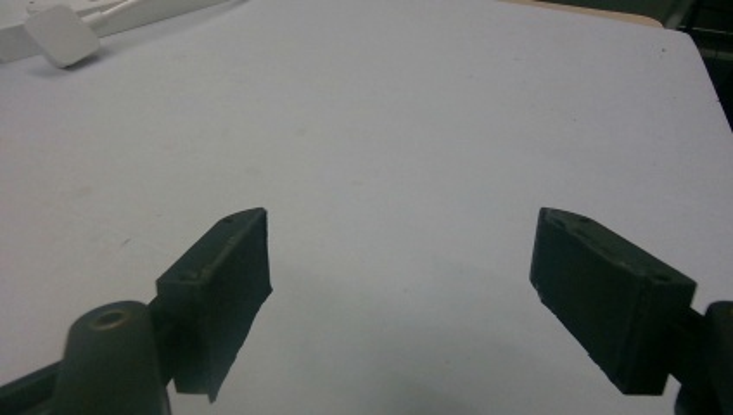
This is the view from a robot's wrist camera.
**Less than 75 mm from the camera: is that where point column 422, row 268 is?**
No.

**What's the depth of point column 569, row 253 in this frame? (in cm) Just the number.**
8.3

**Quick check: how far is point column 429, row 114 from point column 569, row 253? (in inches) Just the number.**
7.0

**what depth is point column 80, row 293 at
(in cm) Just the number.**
15.5

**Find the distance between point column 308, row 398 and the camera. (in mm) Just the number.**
127

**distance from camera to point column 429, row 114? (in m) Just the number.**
0.245

